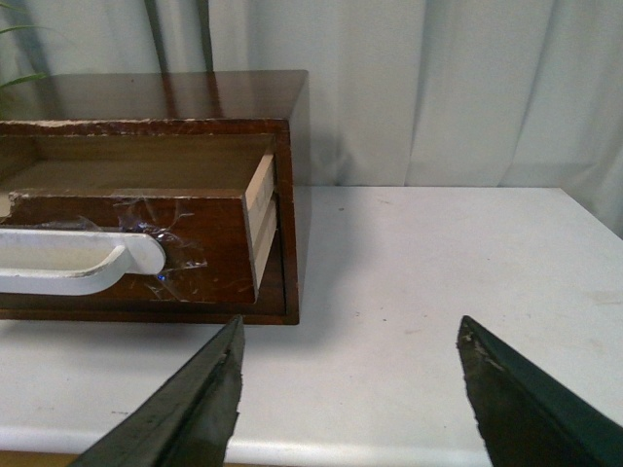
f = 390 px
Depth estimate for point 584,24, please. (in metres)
0.530 metres
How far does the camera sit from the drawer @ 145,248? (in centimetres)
23.4 centimetres
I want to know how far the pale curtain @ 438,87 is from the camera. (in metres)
0.580 metres
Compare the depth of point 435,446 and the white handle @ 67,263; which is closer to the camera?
the white handle @ 67,263
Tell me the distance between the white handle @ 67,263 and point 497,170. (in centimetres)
64.1 centimetres
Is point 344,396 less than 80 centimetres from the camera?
yes
